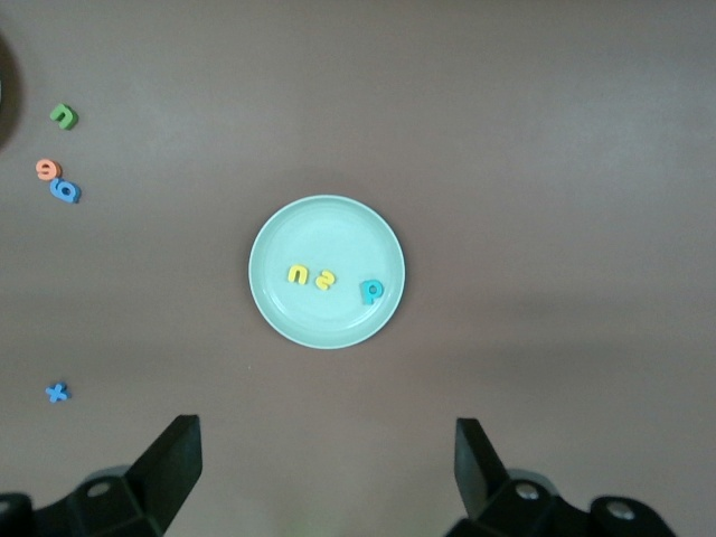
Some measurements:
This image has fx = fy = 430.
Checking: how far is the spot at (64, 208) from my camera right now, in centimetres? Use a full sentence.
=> In this image, the depth of the spot at (64, 208) is roughly 56.2 centimetres.
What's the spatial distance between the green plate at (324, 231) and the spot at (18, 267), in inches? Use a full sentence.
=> The distance of the green plate at (324, 231) from the spot at (18, 267) is about 16.4 inches.
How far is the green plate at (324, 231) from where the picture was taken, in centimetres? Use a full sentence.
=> In this image, the depth of the green plate at (324, 231) is roughly 56.1 centimetres.
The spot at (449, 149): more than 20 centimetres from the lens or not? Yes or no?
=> Yes
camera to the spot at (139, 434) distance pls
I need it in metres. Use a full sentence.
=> From the lens, the spot at (139, 434) is about 0.621 metres away.
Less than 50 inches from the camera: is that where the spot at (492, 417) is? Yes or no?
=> Yes
